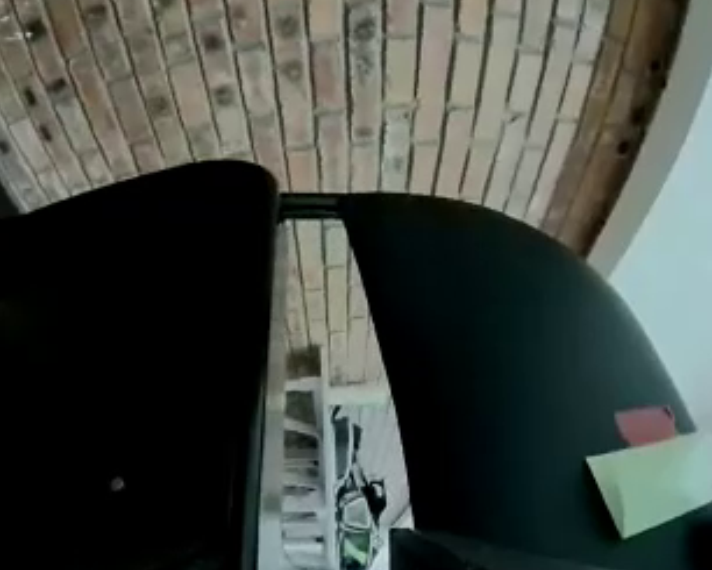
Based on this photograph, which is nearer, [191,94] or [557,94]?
[191,94]

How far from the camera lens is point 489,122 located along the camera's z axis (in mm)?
635

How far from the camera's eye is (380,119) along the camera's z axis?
61.5cm

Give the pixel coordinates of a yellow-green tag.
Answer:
[654, 482]

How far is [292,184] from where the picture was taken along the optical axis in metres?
0.676

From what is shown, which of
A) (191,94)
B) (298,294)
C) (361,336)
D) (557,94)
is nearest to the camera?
(191,94)

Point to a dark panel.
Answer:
(40, 403)

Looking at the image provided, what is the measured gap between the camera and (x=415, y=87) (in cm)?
58.5

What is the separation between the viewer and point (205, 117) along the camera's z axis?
56.2 cm

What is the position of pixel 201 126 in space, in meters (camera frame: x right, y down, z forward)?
(-0.259, -0.285, 0.571)

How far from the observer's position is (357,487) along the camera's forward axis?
3.466 feet

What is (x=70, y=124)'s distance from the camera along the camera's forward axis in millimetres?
506

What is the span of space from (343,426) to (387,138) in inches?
33.23

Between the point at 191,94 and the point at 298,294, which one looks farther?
the point at 298,294

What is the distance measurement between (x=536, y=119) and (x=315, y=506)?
3.053ft

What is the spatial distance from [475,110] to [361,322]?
58.3cm

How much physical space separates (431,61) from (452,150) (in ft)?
0.550

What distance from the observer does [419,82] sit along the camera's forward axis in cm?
57.7

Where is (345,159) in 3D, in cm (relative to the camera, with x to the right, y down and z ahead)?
(-1.7, -23.4, 65.7)
